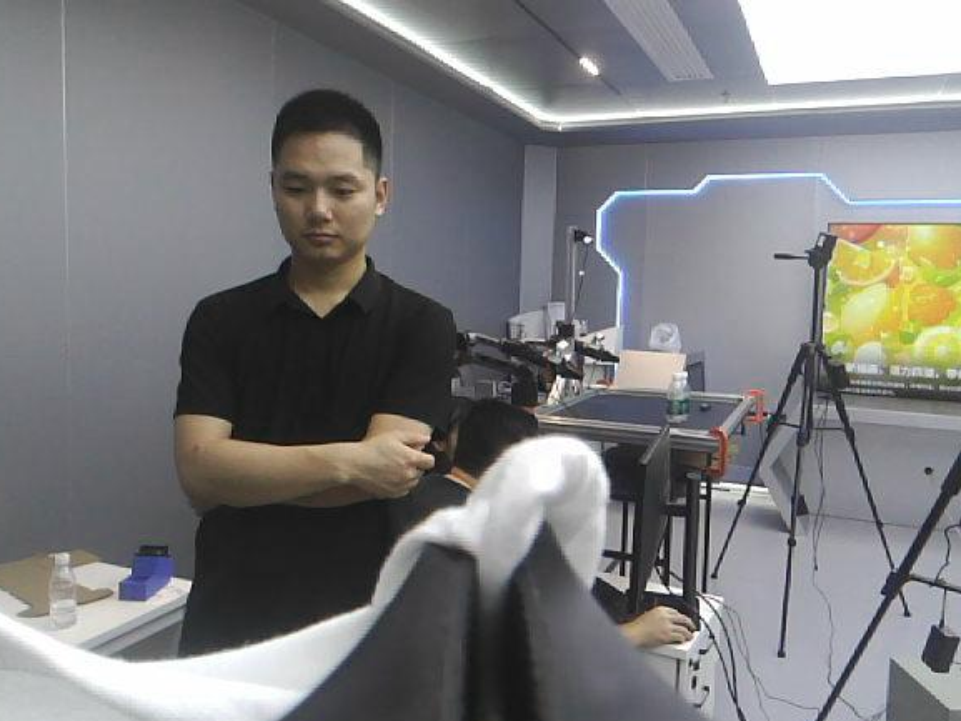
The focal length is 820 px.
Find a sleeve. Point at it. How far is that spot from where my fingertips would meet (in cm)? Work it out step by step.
Where the fingertips would meet: at (491, 576), depth: about 12.2 cm
Sleeve: at (205, 390), depth: about 115.9 cm
Ahead = object depth - fingertip depth = 115.9 - 12.2 = 103.7 cm
Right of the fingertips: about -39.0 cm
Down from the fingertips: about 1.0 cm
Straight-line distance = sqrt(ahead^2 + right^2 + down^2) = sqrt(103.7^2 + (-39.0)^2 + 1.0^2) = 110.8 cm
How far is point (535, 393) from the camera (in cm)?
305.7
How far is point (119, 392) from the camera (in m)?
2.533
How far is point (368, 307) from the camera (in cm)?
123.7
